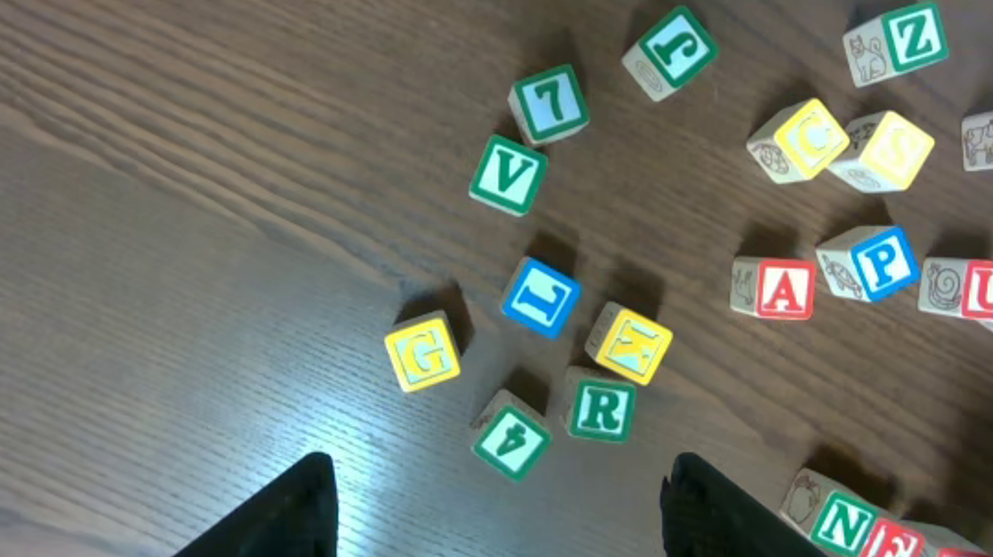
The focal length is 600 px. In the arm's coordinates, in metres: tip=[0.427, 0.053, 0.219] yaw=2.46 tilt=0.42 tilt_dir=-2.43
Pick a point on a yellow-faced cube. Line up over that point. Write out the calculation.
Yellow-faced cube: pixel (420, 341)
Going straight down, the gripper lands at: (459, 319)
Error right in the picture ≈ -0.020 m
Error up in the picture ≈ -0.007 m
Picture right, in the arm's axes = (cos(yaw), sin(yaw)) = (cos(2.46), sin(2.46)) = (-0.777, 0.630)
Picture up, in the arm's axes = (-sin(yaw), cos(yaw)) = (-0.630, -0.777)
Move = error right × picture right + error up × picture up = -0.020 × (-0.777, 0.630) + (-0.007) × (-0.630, -0.777) = (0.020, -0.007) m
Goal = tip + move = (0.427, 0.053) + (0.020, -0.007) = (0.447, 0.046) m
Length of the move = √(0.020² + (-0.007)²) = 0.021 m
Lined up already (within 0.02 m)? 0.021 ≥ 0.02, so no
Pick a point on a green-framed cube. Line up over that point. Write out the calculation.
Green-framed cube: pixel (513, 166)
Going straight down, the gripper lands at: (459, 319)
Error right in the picture ≈ 0.024 m
Error up in the picture ≈ 0.076 m
Picture right, in the arm's axes = (cos(yaw), sin(yaw)) = (cos(2.46), sin(2.46)) = (-0.777, 0.630)
Picture up, in the arm's axes = (-sin(yaw), cos(yaw)) = (-0.630, -0.777)
Move = error right × picture right + error up × picture up = 0.024 × (-0.777, 0.630) + 0.076 × (-0.630, -0.777) = (-0.067, -0.044) m
Goal = tip + move = (0.427, 0.053) + (-0.067, -0.044) = (0.360, 0.009) m
Length of the move = √((-0.067)² + (-0.044)²) = 0.080 m
Lined up already (within 0.02 m)? 0.080 ≥ 0.02, so no
